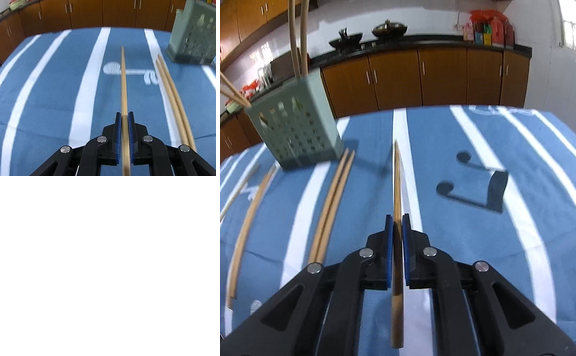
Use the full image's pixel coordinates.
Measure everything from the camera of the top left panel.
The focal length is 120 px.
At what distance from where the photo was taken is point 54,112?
6.48 inches

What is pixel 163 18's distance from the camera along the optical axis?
110.0 cm

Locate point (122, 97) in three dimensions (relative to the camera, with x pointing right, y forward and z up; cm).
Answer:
(1.8, 14.4, -1.2)

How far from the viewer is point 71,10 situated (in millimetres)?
1084

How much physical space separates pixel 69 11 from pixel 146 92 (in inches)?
53.09

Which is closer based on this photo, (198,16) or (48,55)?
(198,16)

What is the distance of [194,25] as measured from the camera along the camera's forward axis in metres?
0.150

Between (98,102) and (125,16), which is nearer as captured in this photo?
(98,102)

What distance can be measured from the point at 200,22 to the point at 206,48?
75mm

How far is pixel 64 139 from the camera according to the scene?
139 millimetres

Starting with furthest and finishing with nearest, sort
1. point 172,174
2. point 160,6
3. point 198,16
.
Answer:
1. point 160,6
2. point 198,16
3. point 172,174

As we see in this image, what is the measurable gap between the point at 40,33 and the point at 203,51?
1.695m

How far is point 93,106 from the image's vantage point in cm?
16.9

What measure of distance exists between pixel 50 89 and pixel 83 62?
0.085m

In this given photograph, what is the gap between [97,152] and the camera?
2.55 inches

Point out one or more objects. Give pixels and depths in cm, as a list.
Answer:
- bamboo chopstick (124, 80): 16.0 cm
- blue striped tablecloth (48, 95): 18.6 cm
- green perforated utensil holder (198, 37): 16.8 cm

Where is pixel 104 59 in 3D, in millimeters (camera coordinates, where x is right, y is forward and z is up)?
(-8, 237, 57)

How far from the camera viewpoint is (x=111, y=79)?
7.92 inches
